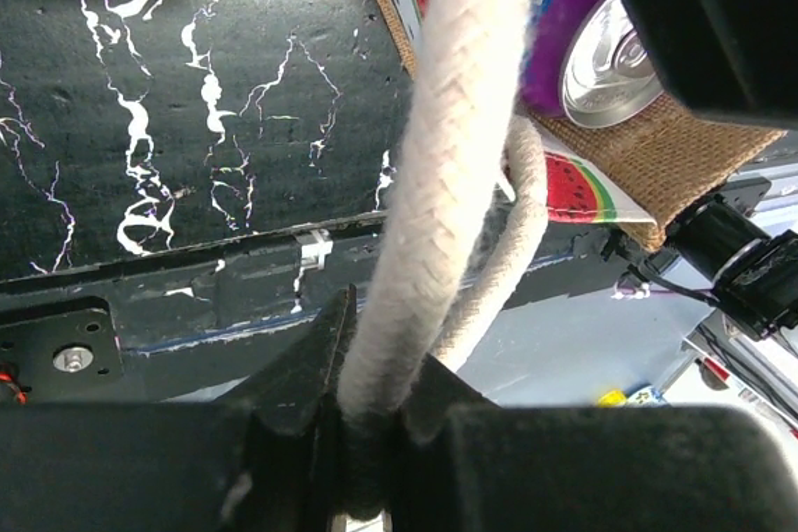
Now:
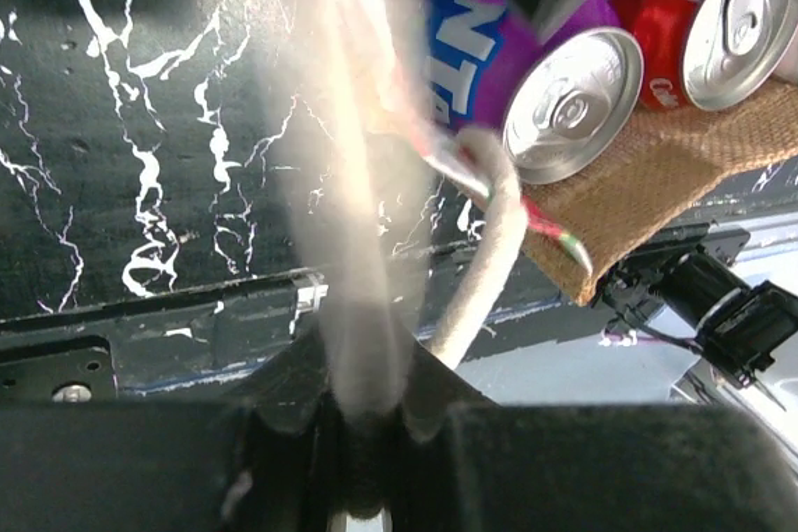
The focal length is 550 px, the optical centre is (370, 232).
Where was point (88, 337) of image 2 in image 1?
[86, 298]
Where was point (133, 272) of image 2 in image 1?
[128, 230]
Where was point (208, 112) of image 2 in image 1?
[198, 56]
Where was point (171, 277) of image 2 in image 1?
[168, 234]
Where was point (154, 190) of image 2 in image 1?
[144, 142]
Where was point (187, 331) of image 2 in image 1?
[189, 290]
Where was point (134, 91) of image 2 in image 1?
[116, 33]
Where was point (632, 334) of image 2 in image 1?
[645, 287]
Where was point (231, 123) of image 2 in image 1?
[223, 68]
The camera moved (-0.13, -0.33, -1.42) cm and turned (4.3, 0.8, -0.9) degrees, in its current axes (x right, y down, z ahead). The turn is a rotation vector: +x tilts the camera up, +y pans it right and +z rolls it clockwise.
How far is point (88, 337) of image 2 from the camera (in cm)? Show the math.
Same point in image 1: (86, 298)
Lens distortion: small
Corrected for the turn = (86, 298) rotated by (-4.3, -0.8, 0.9) degrees = (71, 336)
Parallax in x = 71 − 88 = -17 px
Pixels from centre = 71 − 370 = -299 px
Depth = (focal length × move right − pixels from centre × move ahead) / parallax = (550 × (-0.13) − (-299) × (-1.42)) / (-17) = (-71.5 − 424.58) / (-17) = -496.08 / (-17) = 29.2 cm
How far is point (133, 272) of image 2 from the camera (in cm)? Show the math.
Same point in image 1: (128, 230)
Lens distortion: small
Corrected for the turn = (128, 230) rotated by (-4.3, -0.8, 0.9) degrees = (118, 268)
Parallax in x = 118 − 133 = -15 px
Pixels from centre = 118 − 370 = -252 px
Depth = (focal length × move right − pixels from centre × move ahead) / parallax = (550 × (-0.13) − (-252) × (-1.42)) / (-15) = (-71.5 − 357.84) / (-15) = -429.34 / (-15) = 28.6 cm
